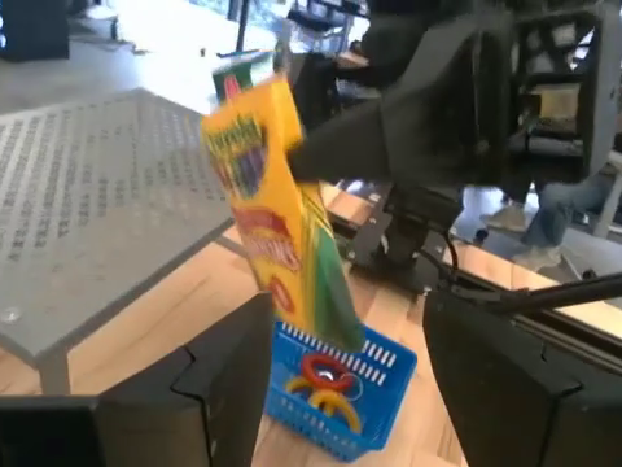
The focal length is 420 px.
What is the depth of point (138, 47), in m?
3.806
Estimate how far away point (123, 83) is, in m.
3.080
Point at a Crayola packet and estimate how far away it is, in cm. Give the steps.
Location: (249, 131)
Opposite edges: (240, 94), (315, 335)
Size in the image = √((315 - 240)² + (335 - 94)²) = 252 px
True size ≈ 9.2 cm
Depth = focal length · true size / size in the image = 420 · 9.2 / 252 = 15.3 cm
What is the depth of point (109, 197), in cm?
30.8
